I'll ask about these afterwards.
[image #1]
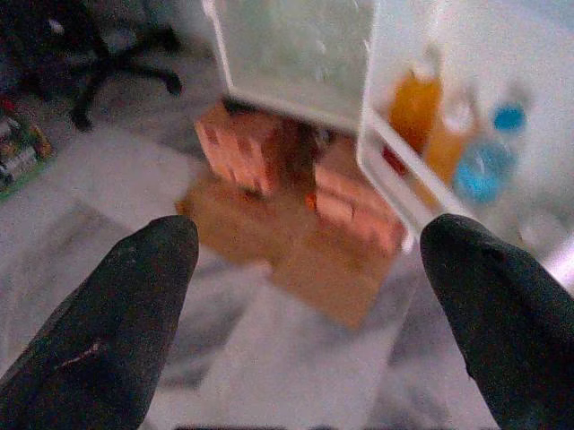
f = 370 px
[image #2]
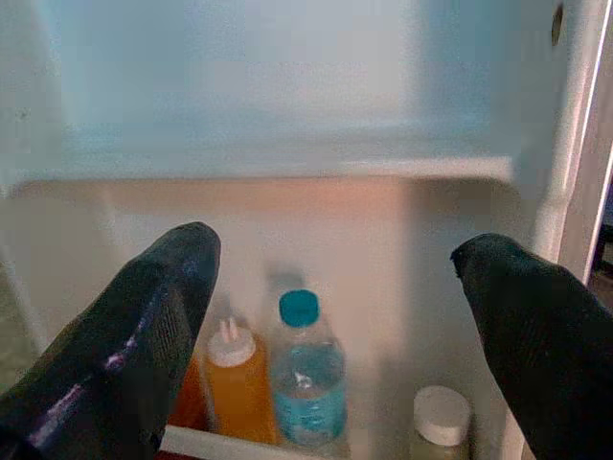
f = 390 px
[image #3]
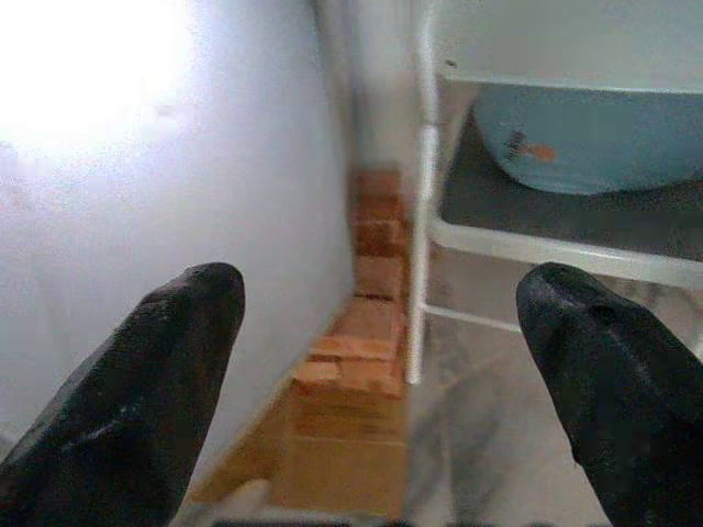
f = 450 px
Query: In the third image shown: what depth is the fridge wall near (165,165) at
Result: Roughly 39.4cm.
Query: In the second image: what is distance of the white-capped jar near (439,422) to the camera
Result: Its depth is about 24.7cm.
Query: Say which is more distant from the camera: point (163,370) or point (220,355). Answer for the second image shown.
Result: Point (220,355) is farther.
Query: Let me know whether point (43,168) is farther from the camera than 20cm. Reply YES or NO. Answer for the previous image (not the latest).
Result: YES
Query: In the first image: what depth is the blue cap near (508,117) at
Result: Somewhere near 39.5cm.
